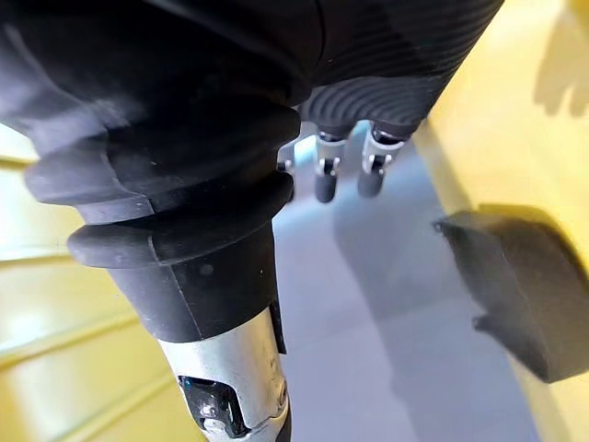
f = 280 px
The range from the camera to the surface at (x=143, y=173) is 51 millimeters.
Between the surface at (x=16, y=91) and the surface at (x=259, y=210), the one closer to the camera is the surface at (x=16, y=91).
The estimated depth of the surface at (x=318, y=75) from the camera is 65 millimeters.
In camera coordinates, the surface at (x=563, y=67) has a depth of 176 millimeters.
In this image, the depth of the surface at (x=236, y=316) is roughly 80 millimeters.
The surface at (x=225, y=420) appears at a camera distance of 91 millimeters.
